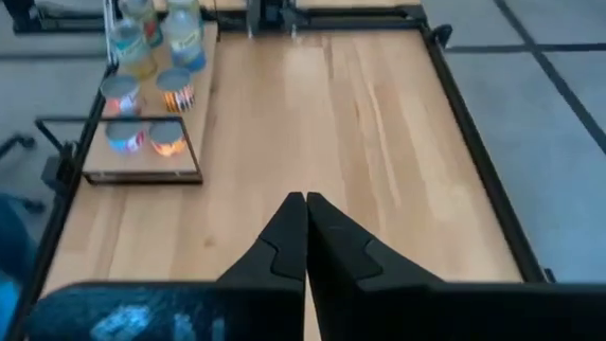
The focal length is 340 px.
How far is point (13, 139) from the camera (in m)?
1.61
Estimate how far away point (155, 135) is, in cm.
58.0
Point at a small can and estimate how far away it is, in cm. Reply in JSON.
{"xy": [174, 79], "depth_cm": 62.8}
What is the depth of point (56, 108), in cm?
182.8
